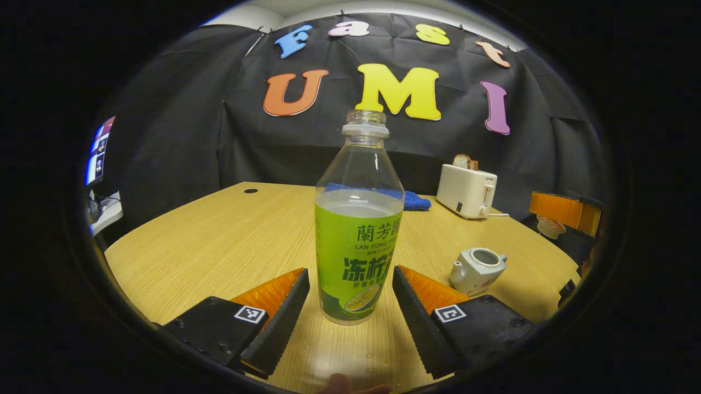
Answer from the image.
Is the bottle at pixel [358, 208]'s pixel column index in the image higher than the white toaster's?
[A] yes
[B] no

[B]

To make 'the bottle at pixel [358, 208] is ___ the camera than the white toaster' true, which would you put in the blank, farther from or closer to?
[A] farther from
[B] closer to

[B]

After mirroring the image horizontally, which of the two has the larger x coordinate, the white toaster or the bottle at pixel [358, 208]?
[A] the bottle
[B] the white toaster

[A]

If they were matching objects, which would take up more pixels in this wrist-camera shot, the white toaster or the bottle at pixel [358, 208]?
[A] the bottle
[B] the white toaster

[A]

